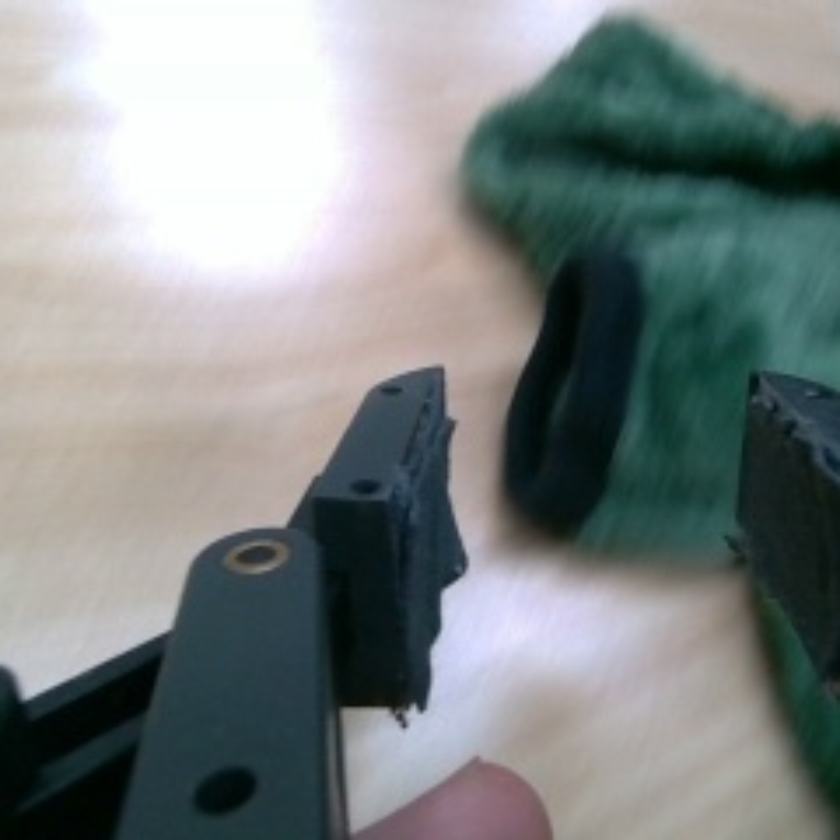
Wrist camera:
Measured end to end, the dark ribbed cuff located at (572, 411) is approximately 5.0 cm.
The camera is separated from the dark ribbed cuff located at (572, 411) by 12.9 cm.
